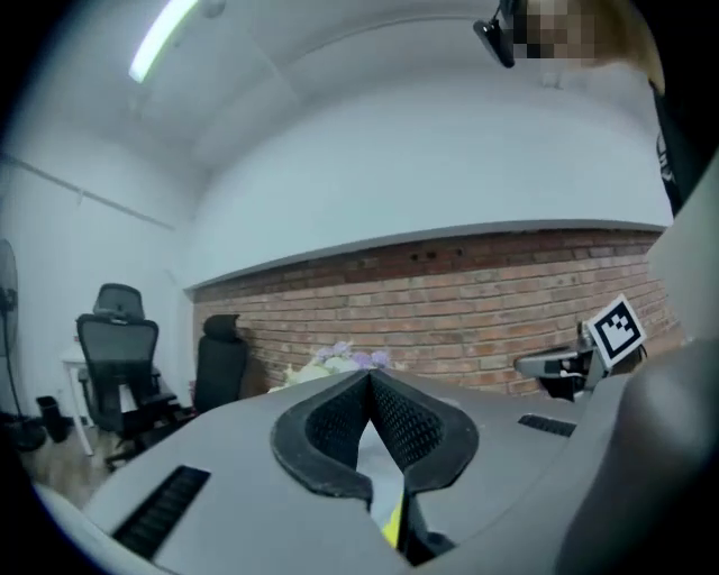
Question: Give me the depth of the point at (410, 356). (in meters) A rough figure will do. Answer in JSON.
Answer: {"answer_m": 0.66}

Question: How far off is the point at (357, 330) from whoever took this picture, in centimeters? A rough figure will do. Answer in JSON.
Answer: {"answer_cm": 76}

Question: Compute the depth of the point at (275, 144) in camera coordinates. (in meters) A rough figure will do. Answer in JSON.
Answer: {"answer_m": 1.09}

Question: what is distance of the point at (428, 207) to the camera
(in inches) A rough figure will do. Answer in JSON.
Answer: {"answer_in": 23}

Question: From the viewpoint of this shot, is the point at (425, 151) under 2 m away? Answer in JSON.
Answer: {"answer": true}

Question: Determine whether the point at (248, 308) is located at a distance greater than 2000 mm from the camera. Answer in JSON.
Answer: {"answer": false}

